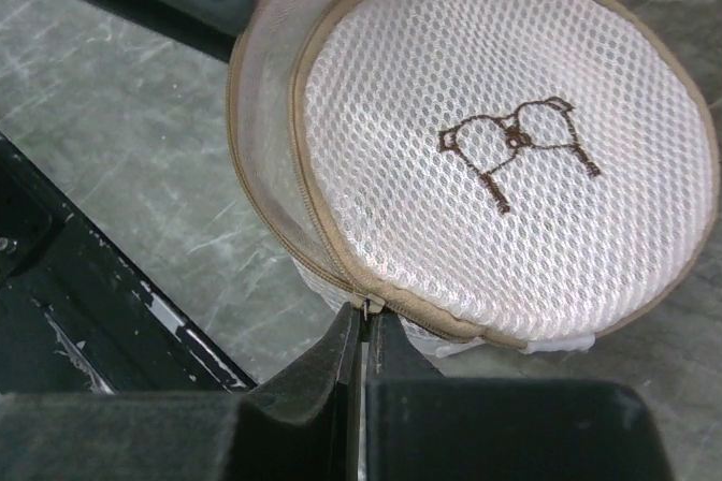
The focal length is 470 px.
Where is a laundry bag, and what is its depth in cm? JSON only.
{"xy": [474, 142], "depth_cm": 15.7}
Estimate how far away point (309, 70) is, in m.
0.154
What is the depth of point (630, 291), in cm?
14.4
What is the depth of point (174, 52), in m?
0.369
